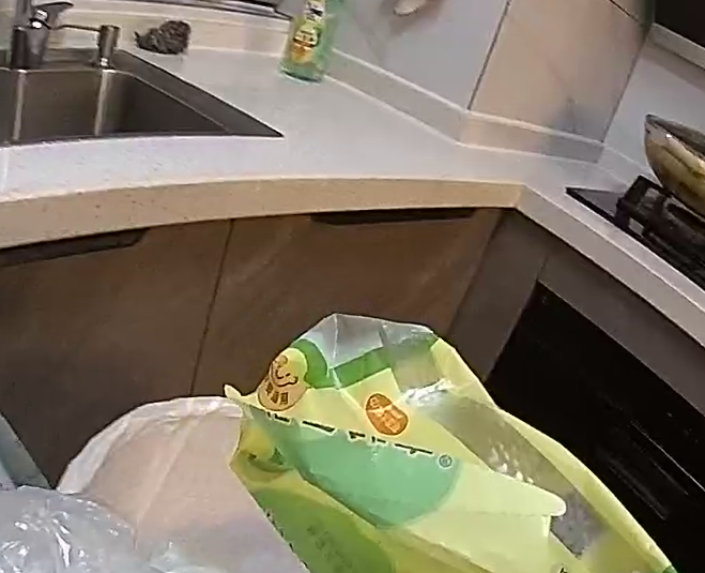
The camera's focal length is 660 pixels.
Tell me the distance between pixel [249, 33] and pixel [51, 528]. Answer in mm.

Best guess: 1188 mm.

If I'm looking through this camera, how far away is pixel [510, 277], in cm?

Maybe 101.0 cm.

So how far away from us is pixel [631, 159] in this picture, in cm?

It's about 140.2 cm away.

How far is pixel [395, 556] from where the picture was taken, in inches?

It's 6.0 in away.

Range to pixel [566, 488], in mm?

The depth is 192 mm.

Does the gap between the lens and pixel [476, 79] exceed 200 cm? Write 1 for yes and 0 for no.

0

